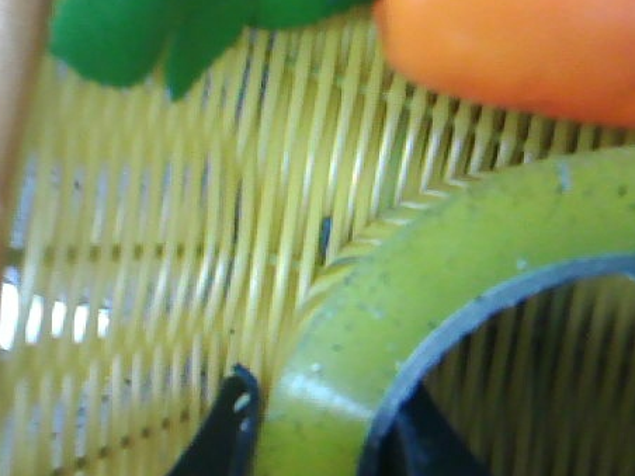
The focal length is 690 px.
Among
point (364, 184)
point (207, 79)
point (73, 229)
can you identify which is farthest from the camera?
point (364, 184)

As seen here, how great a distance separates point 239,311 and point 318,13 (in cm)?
6.7

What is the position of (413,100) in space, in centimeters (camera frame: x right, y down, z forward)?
(2.2, -3.2, 16.1)

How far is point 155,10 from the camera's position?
0.115 metres

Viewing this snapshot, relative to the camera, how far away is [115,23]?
111 mm

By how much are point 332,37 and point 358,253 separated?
0.230 feet

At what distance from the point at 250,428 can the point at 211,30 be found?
0.075 meters

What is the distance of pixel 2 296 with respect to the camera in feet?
0.352

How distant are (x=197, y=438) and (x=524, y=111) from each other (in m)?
0.097

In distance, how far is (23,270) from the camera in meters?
0.110

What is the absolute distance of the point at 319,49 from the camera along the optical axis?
0.158 m

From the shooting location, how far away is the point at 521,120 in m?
0.163

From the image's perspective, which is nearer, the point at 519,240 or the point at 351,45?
the point at 519,240

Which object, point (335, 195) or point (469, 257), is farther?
point (335, 195)

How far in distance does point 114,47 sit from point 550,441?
5.12 inches

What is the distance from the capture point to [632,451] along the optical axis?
0.165 m

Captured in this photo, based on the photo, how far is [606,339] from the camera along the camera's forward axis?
16.5 centimetres

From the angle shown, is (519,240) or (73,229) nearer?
(519,240)

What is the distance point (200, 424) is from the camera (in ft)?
0.315

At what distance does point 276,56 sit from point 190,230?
4.4 centimetres

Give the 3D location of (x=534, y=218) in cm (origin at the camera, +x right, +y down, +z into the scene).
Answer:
(2.8, -0.3, 8.9)

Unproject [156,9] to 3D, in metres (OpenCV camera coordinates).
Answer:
(-0.027, -0.038, 0.115)

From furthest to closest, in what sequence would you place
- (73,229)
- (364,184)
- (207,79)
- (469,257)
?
(364,184) > (207,79) > (73,229) > (469,257)
